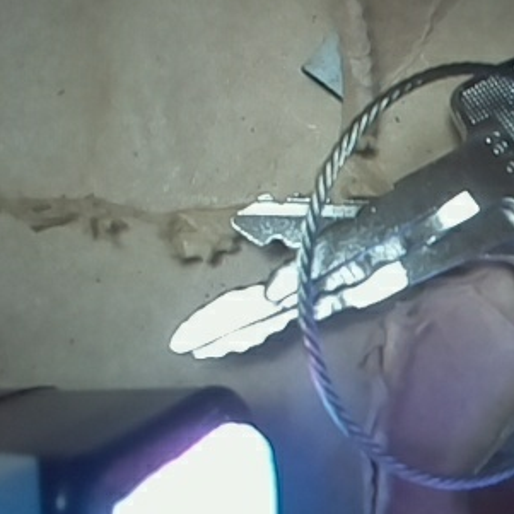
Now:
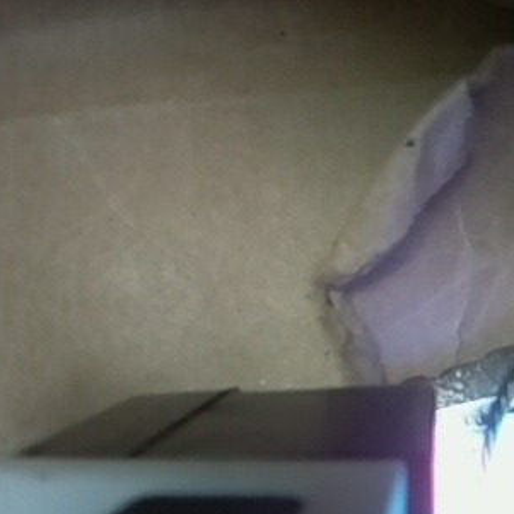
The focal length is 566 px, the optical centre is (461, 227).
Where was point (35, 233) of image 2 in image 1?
out of view
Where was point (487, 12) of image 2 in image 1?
out of view
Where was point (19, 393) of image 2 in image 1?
out of view
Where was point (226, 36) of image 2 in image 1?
out of view
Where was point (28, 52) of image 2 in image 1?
out of view
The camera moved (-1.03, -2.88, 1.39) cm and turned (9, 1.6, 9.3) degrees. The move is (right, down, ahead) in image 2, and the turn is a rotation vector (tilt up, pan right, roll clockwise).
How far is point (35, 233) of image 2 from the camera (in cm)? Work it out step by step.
In image 1: out of view, so can't triangulate
Depth ≈ 6.3 cm
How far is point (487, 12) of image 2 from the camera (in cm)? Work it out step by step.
In image 1: out of view, so can't triangulate
Depth ≈ 8.3 cm
